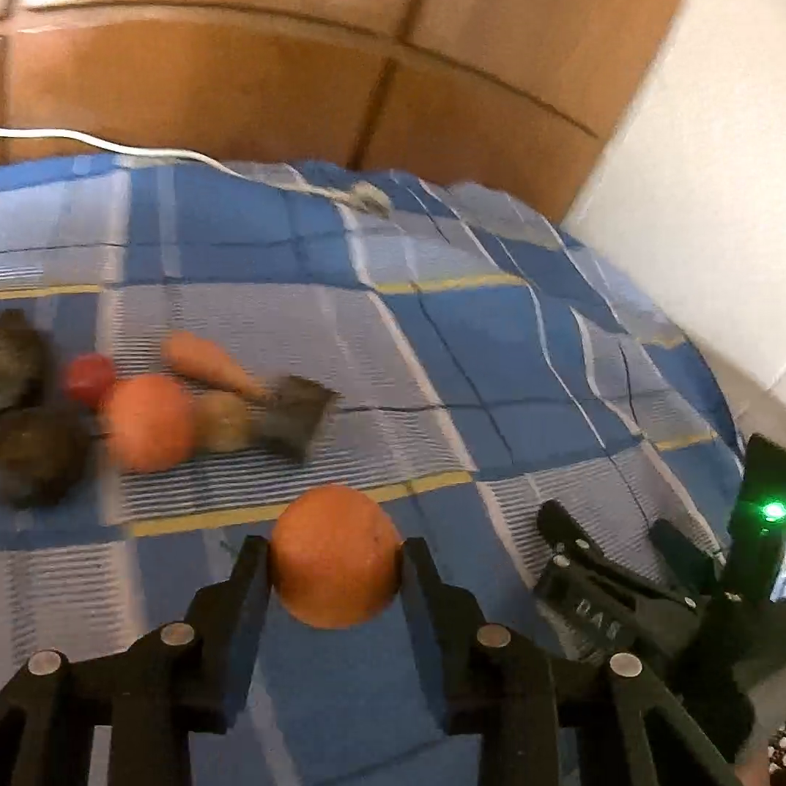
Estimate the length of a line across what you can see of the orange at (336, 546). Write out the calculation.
Real size: about 3.8 cm
Edge pixels: (336, 484), (336, 629)
Apparent size = 629 - 484 = 145 px
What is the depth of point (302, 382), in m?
0.187
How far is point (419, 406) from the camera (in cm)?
24.6
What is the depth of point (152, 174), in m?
0.300
